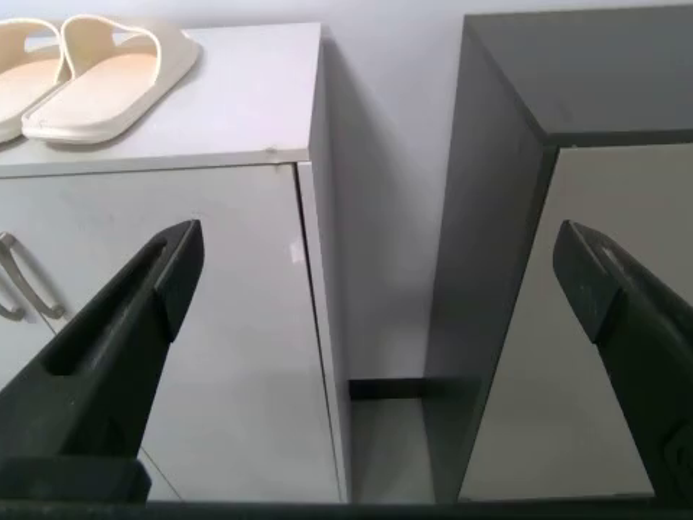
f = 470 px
**Say which is nearer to the lens: point column 367, row 442 or point column 402, row 87.**
point column 402, row 87

**I'm trying to figure out how much farther back point column 9, row 369 is than point column 217, row 156. Any idea, in cm?**
24.3

**Give me the depth of point column 303, row 223. Use cm.**
43.1

**Please give distance of point column 303, row 223 from point column 9, row 369. Use cm.**
48.1

**Find the depth of point column 238, row 256. Use cm.**
45.1

